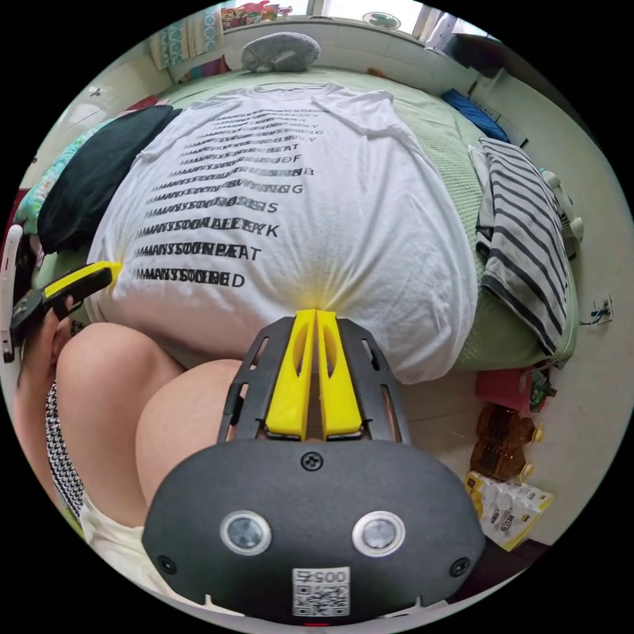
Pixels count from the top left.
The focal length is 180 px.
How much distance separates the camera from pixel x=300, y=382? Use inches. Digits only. 3
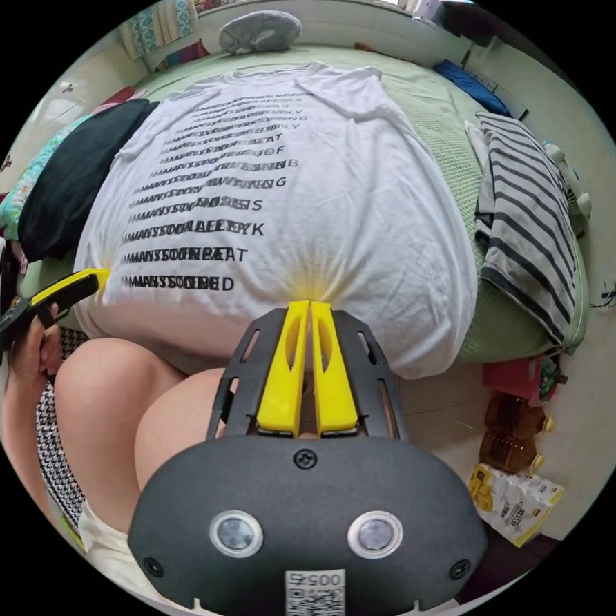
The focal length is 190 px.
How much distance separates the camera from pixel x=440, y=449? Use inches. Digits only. 23
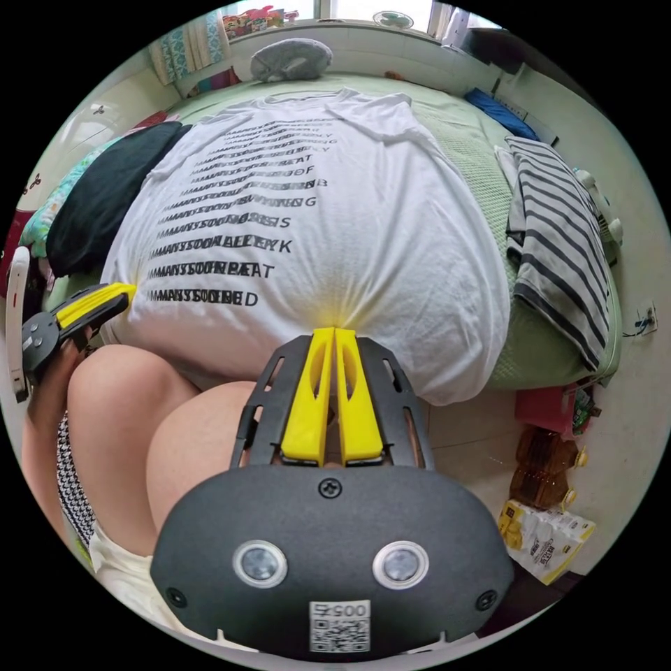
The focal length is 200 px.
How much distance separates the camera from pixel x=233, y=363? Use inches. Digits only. 8
